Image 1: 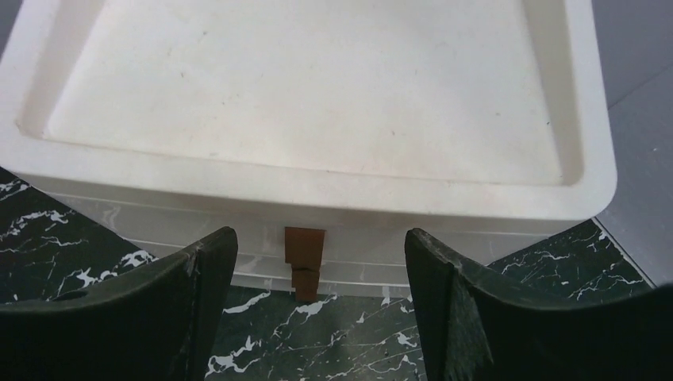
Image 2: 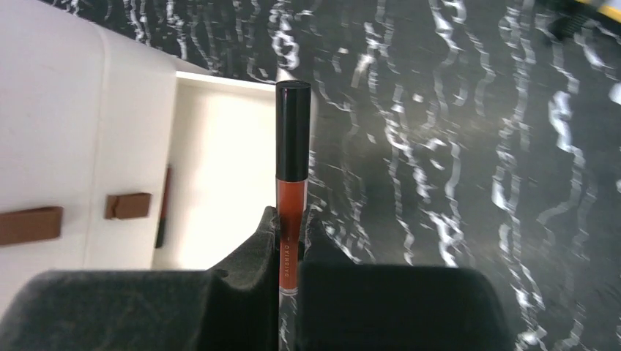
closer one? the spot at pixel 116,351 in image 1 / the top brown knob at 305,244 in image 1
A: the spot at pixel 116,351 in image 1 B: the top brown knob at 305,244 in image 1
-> A
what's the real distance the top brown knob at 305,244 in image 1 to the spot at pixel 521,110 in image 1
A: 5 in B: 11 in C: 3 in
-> A
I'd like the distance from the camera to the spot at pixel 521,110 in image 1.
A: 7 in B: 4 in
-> A
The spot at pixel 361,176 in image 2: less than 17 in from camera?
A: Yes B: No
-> A
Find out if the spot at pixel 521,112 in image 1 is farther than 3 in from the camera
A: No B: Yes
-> B
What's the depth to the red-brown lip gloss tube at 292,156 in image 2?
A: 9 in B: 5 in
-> B
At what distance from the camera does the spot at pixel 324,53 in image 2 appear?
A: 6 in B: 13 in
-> B
